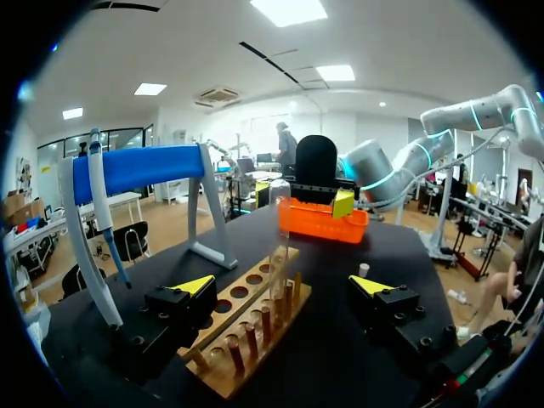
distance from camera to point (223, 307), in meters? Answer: 0.265m
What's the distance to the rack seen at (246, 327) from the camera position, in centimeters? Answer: 15.8cm
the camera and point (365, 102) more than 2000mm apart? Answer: yes
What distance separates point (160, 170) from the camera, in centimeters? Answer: 25.1cm
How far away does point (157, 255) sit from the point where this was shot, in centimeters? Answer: 39.6cm
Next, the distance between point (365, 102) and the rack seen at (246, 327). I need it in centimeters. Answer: 480.0cm
